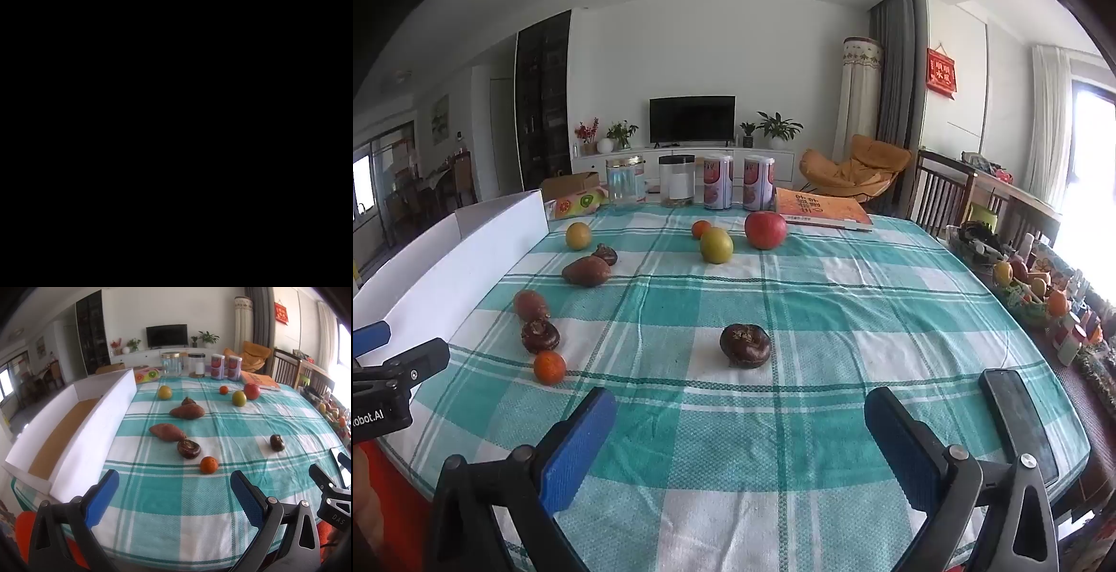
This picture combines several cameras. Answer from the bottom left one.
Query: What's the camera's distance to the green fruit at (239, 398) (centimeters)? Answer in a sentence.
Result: The green fruit at (239, 398) is at a depth of 38.4 centimeters.
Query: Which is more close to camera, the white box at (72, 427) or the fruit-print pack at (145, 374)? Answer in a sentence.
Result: Between the white box at (72, 427) and the fruit-print pack at (145, 374), the one more in the foreground is the white box.
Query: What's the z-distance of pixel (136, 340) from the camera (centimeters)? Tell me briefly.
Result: Along the camera's viewing axis, pixel (136, 340) is 241.4 centimeters out.
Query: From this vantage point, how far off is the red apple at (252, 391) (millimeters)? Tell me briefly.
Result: The depth of the red apple at (252, 391) is 408 millimeters.
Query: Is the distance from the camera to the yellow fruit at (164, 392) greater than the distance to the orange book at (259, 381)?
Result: no
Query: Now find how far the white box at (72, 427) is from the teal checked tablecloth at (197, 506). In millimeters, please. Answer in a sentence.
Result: The distance of the teal checked tablecloth at (197, 506) from the white box at (72, 427) is about 430 millimeters.
